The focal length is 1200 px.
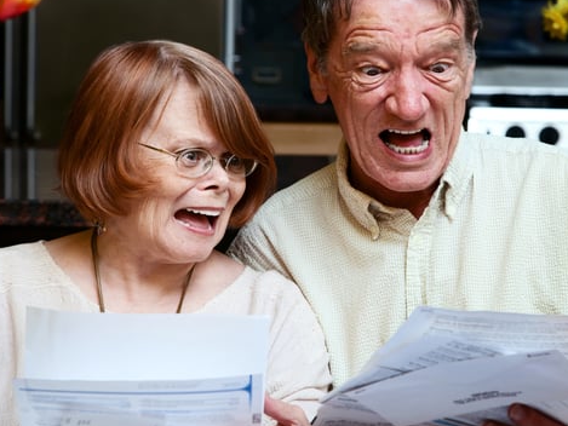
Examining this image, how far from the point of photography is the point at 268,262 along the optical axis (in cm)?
167

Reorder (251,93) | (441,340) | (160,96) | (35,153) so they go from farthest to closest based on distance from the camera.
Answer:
(251,93) > (35,153) > (160,96) > (441,340)

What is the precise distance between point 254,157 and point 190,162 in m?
0.09

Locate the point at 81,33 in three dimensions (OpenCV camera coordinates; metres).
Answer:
(-0.66, -0.59, 3.94)

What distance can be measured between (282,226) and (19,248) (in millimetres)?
364

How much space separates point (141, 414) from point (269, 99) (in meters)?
3.15

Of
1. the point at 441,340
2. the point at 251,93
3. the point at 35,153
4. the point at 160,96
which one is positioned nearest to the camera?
the point at 441,340

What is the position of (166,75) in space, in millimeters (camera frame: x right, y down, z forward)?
(-141, -166, 1445)

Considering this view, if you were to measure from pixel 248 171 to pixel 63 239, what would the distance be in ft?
0.90

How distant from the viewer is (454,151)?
1.62 meters

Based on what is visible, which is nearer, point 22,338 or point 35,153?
point 22,338

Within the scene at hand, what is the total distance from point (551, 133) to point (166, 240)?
2688 mm

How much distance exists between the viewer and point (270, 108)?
12.7 ft

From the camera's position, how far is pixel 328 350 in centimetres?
159

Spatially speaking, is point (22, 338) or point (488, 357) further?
point (22, 338)

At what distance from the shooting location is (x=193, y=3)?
3.92 m

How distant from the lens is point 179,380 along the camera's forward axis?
104 centimetres

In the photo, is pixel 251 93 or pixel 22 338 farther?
pixel 251 93

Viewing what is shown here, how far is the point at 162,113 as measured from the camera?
145 cm

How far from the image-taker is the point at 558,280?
5.17 feet

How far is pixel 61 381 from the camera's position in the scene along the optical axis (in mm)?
1033

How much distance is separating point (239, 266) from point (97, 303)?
0.64ft

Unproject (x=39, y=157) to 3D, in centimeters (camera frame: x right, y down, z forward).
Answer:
(-54, -12, 266)
